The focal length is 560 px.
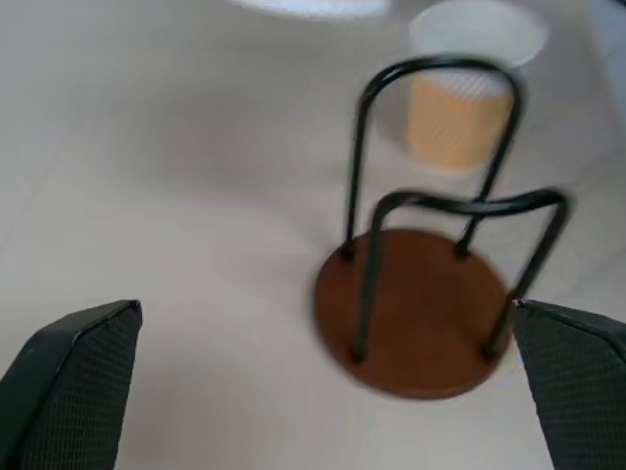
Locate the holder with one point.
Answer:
(419, 304)

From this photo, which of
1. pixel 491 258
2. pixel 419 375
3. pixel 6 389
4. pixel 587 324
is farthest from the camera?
pixel 491 258

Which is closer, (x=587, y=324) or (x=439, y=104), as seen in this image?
(x=587, y=324)

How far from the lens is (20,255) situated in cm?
31.9

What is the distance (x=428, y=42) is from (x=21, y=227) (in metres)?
0.271

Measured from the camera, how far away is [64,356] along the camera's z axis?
0.068 m

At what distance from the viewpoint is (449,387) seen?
25.6cm

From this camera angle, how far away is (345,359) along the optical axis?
267 millimetres

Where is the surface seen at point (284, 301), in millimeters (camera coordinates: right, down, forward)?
(-16, 36, 299)

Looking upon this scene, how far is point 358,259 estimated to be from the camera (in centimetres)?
30.7

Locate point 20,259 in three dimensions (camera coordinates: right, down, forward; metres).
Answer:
(-0.175, 0.014, 0.316)

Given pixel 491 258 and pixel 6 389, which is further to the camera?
pixel 491 258

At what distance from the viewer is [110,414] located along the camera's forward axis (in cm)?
8.3

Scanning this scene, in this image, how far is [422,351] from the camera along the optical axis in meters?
0.269

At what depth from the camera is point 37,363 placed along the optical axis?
0.221 ft

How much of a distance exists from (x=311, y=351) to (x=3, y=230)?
21.1 centimetres

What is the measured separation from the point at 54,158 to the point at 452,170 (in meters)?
0.269
